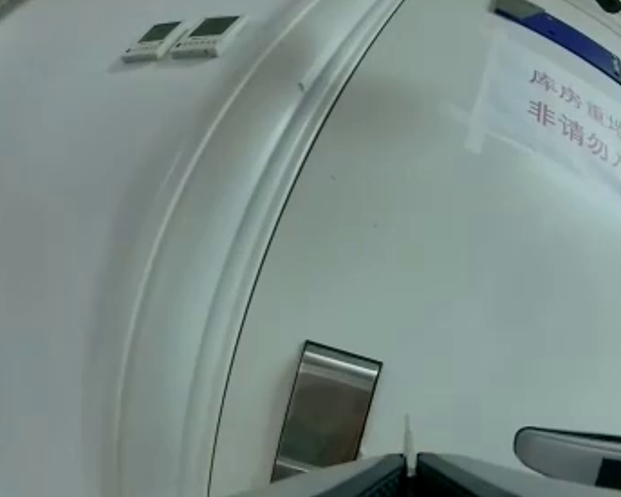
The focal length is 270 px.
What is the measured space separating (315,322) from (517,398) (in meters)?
0.206

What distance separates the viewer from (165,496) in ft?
0.643

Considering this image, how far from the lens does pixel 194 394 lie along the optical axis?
227mm

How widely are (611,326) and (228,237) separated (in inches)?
16.41

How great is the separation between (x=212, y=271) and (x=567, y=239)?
1.203ft

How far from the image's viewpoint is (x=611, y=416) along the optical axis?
0.137 m

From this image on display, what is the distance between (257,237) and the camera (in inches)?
10.55

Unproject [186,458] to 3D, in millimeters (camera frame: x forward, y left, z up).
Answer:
(208, 129, -179)

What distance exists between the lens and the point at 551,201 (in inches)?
9.29

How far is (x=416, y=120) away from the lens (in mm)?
293

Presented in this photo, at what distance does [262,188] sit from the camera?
282 mm

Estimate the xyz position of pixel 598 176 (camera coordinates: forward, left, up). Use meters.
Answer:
(0.238, -0.353, 0.128)

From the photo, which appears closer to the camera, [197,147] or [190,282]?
[190,282]

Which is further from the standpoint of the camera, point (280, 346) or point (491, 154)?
point (491, 154)

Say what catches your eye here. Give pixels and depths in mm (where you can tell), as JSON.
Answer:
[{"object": "metal lock plate", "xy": [325, 411], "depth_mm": 199}, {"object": "key", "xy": [408, 440]}]

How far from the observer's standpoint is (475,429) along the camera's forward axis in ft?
0.570

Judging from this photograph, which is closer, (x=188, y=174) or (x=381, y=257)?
(x=381, y=257)

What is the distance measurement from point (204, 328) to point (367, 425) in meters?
0.168
